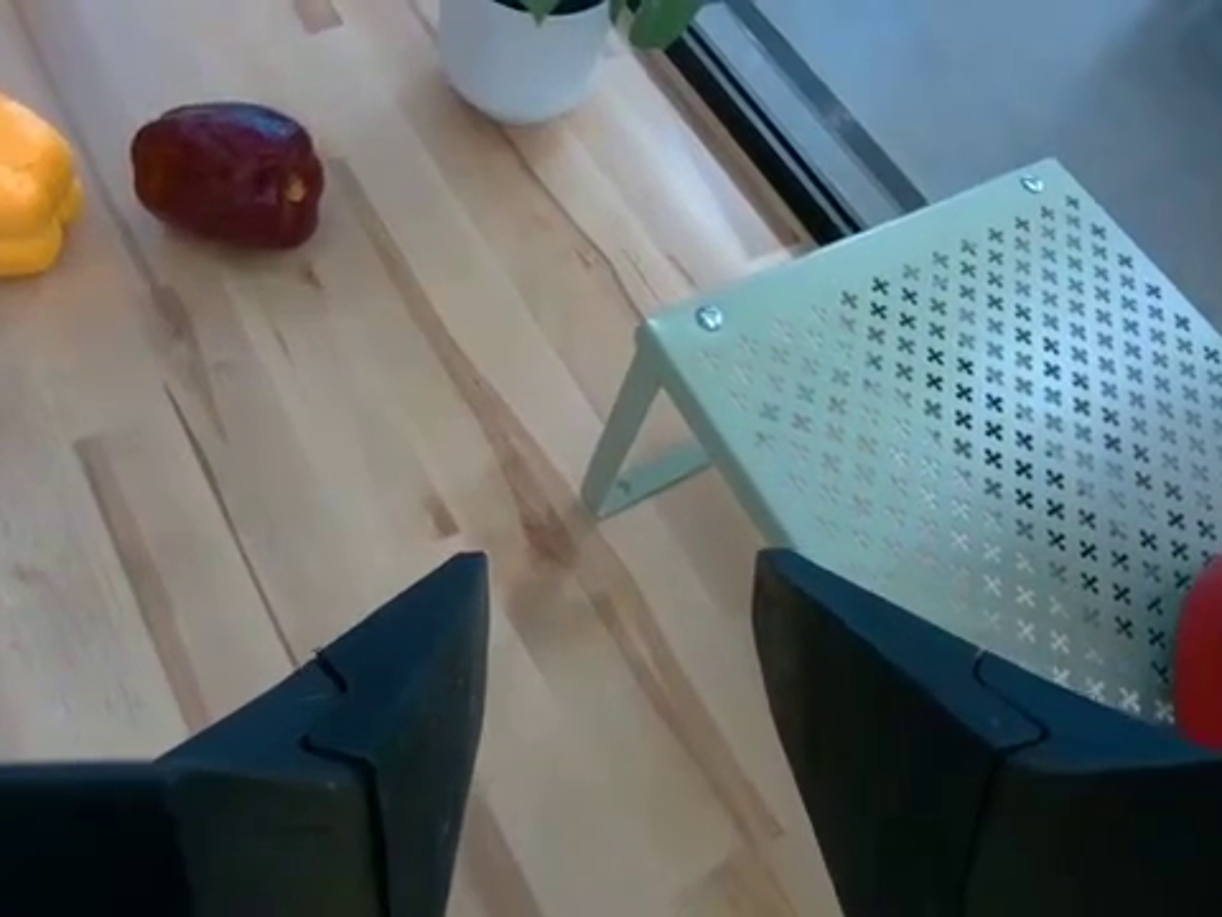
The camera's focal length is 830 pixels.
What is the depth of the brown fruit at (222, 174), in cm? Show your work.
Physical size ≈ 8.5 cm
Endpoints: (133, 174), (322, 174)
Apparent size = 322 − 133 = 189 px
Depth = focal length × physical size ÷ apparent size = 830 × 8.5 ÷ 189 = 37.3 cm
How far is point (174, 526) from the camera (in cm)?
34.8
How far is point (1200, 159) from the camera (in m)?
2.074
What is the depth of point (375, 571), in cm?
35.6
